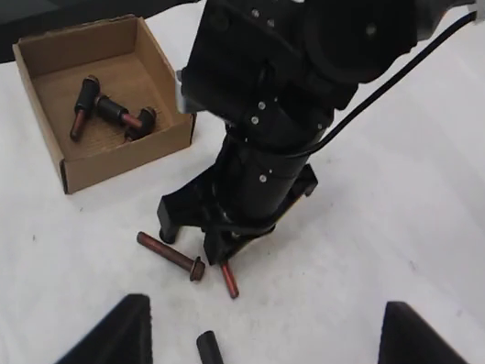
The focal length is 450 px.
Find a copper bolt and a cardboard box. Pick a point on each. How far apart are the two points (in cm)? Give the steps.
Copper bolt: pixel (227, 273), depth ~ 39.2 cm
Cardboard box: pixel (117, 50), depth ~ 52.9 cm
Difference in the image plane ~ 27.3 cm
Depth difference = 52.9 - 39.2 = 13.7 cm
Distance = sqrt(difference in the image plane**2 + depth difference**2) = sqrt(27.3**2 + 13.7**2) = 30.5 cm
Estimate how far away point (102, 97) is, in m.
0.46
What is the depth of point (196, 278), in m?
0.39
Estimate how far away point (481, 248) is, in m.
0.48
